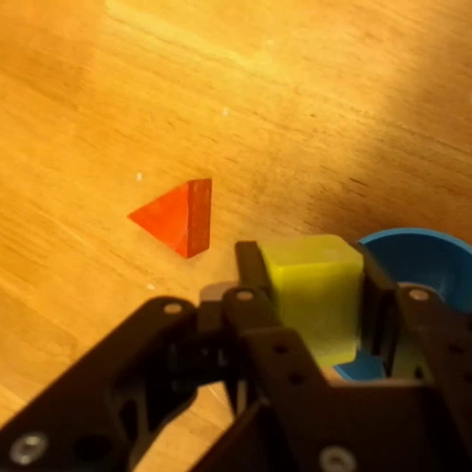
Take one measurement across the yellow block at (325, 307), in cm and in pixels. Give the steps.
Real span ≈ 4.3 cm
Opposite edges: (306, 236), (341, 363)
Apparent span = √((341 - 306)² + (363 - 236)²) = 132 px
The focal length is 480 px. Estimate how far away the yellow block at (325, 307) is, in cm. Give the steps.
Depth = focal length × real span / apparent span = 480 × 4.3 / 132 = 15.6 cm
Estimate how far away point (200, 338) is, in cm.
11.7
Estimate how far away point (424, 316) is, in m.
0.12
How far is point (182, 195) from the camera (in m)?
0.28
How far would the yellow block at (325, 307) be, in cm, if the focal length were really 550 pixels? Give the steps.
Depth = focal length × real span / apparent span = 550 × 4.3 / 132 = 17.9 cm
